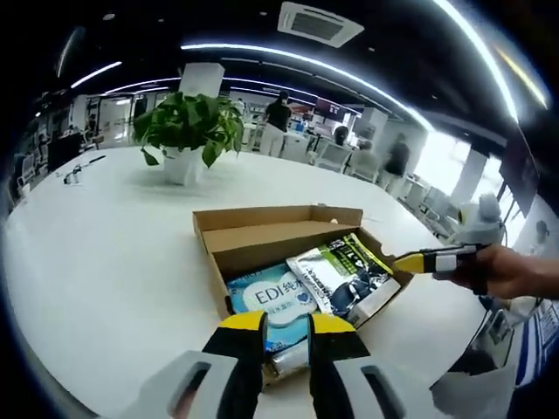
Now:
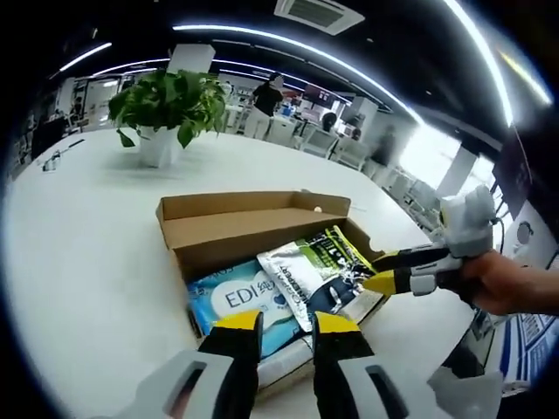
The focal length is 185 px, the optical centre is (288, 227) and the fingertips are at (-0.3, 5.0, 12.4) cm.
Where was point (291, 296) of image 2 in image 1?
[316, 292]
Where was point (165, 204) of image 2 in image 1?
[198, 217]
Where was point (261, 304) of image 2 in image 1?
[287, 301]
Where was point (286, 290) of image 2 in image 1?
[312, 287]
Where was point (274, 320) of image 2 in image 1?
[297, 315]
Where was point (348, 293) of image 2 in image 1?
[366, 290]
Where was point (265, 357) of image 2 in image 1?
[286, 348]
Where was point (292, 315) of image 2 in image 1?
[316, 309]
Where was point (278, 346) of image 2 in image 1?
[302, 336]
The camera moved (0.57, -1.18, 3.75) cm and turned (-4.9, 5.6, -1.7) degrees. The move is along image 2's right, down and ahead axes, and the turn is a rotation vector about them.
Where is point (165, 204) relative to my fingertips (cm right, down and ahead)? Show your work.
In image 1: (198, 217)
Lens distortion: too large to triangulate
Estimated depth ≈ 25.7 cm
Right of the camera ≈ -20.5 cm
Down from the camera ≈ -3.9 cm
From the fingertips = (right, down, depth) − fingertips = (-20.5, -3.9, 25.7) − (-0.3, 5.0, 12.4) = (-20.2, -8.9, 13.3) cm
Between the fingers? no
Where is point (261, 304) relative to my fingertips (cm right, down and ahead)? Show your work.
In image 1: (287, 301)
Lens distortion: small
With the camera's turn undone = (287, 301) rotated by (4.9, -5.6, 1.7) degrees = (267, 283)
Shift in y = 283 − 304 = -21 px
Pixels from centre = 283 − 227 = 56 px
Depth = (focal length × move down − pixels from centre × move ahead) ÷ shift = (185 × (-1.18) − 56 × 3.75) ÷ (-21) = (-218.3 − 210) ÷ (-21) = -428.3 ÷ (-21) = 20.4 cm
Right of the camera ≈ -3.1 cm
Down from the camera ≈ 9.1 cm
From the fingertips = (right, down, depth) − fingertips = (-3.1, 9.1, 20.4) − (-0.3, 5.0, 12.4) = (-2.8, 4.1, 8.0) cm
Between the fingers? no
